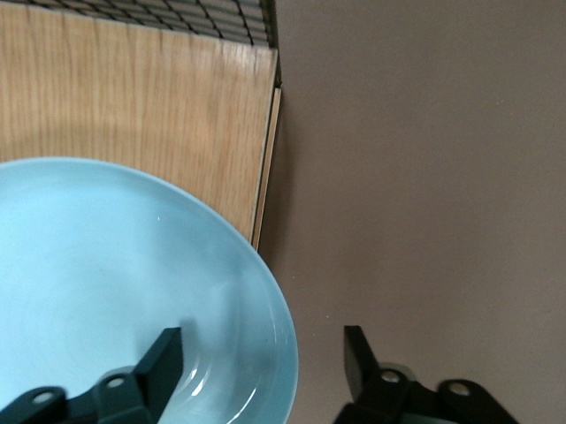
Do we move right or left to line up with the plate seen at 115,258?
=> left
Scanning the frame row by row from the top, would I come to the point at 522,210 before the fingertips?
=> yes
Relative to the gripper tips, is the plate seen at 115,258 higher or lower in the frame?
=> higher
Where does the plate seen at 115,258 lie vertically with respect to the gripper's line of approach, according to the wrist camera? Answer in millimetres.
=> up: 40 mm
